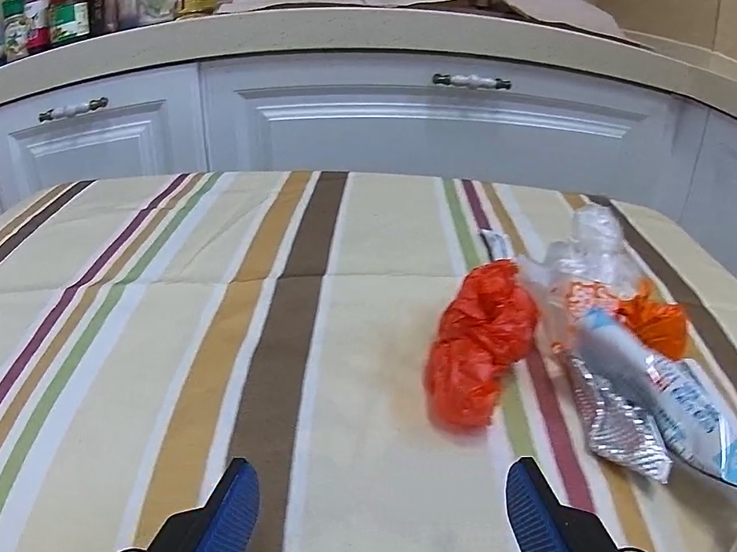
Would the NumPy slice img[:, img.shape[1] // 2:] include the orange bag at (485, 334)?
yes
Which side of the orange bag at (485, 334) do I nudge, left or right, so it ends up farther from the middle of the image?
left
